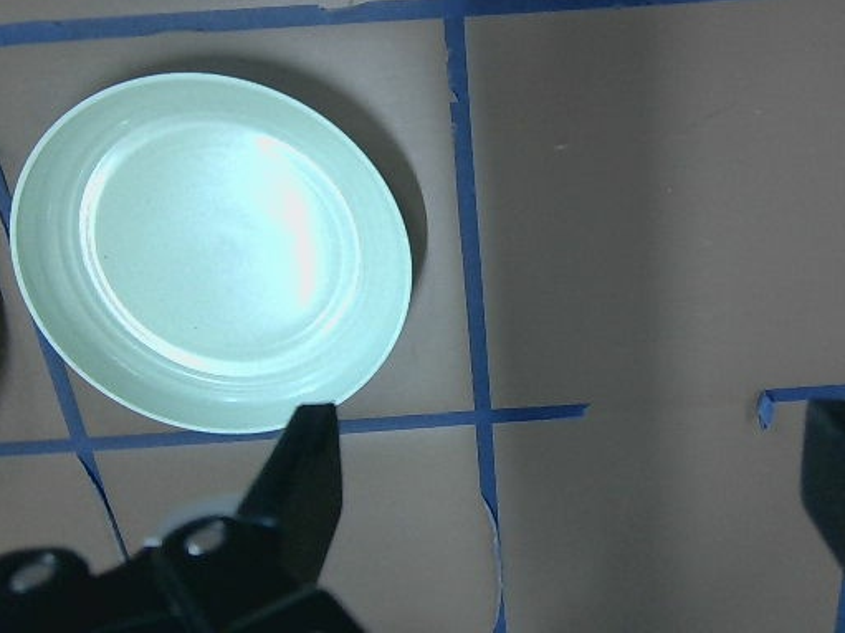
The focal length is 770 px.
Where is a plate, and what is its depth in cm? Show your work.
Location: (212, 261)
Endpoints: (29, 162), (393, 344)
Span in the image = sqrt((393 - 29)**2 + (344 - 162)**2) = 407 px
Real span ~ 19.4 cm
Distance = focal length * real span / span in the image = 770 * 19.4 / 407 = 36.7 cm
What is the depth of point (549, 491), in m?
0.480
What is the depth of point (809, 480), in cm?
14.2
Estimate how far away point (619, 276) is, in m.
0.426
